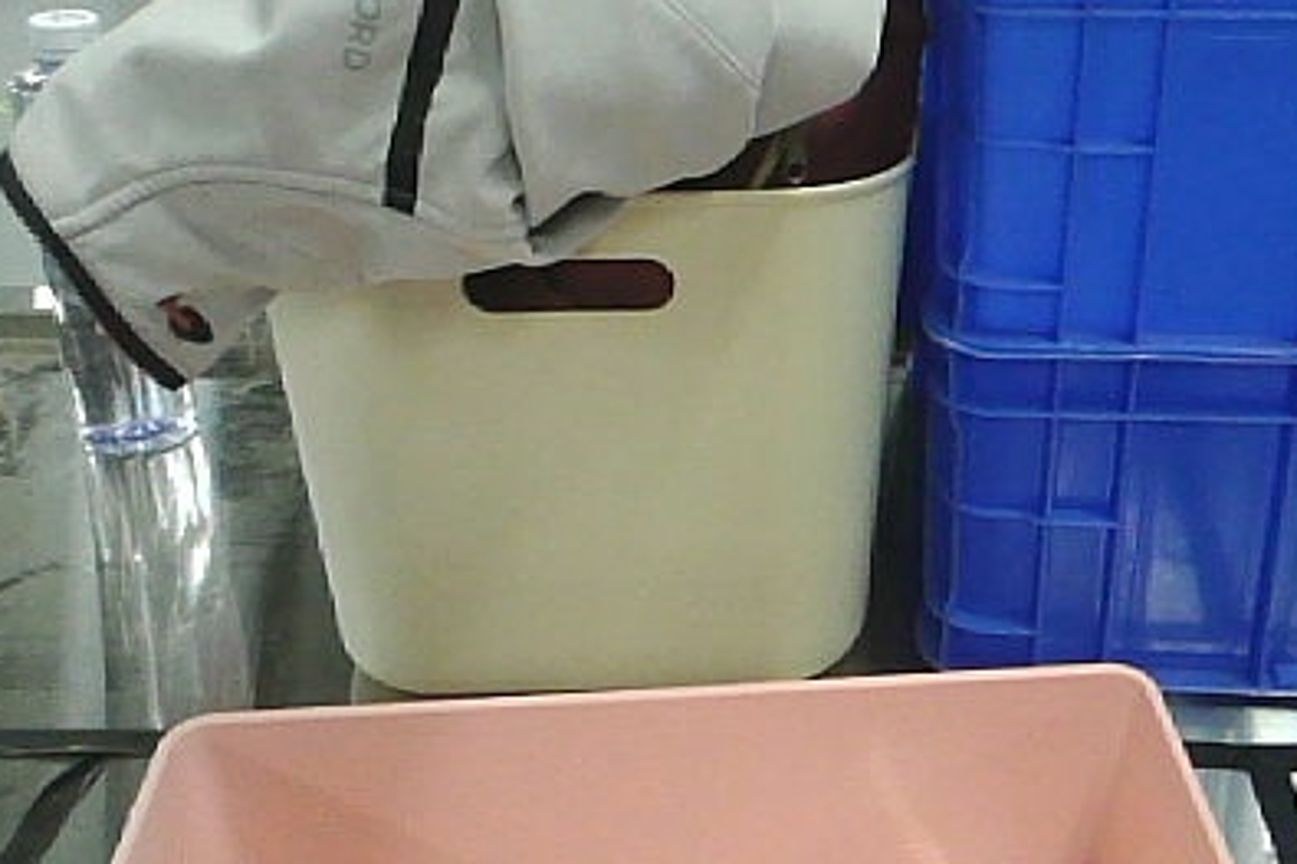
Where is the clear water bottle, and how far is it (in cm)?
(132, 409), 86.7 cm
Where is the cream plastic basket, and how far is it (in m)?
(648, 448), 0.626 m
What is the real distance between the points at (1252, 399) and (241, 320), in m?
0.37
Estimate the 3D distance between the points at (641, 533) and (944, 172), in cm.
18.5
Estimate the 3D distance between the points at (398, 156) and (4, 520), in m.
0.47
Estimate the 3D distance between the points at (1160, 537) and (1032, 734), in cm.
14.0
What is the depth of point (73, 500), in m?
0.84
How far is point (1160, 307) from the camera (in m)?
0.61
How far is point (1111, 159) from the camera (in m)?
0.58
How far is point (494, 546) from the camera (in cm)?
64.0
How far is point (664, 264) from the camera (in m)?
0.59
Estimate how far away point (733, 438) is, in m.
0.62
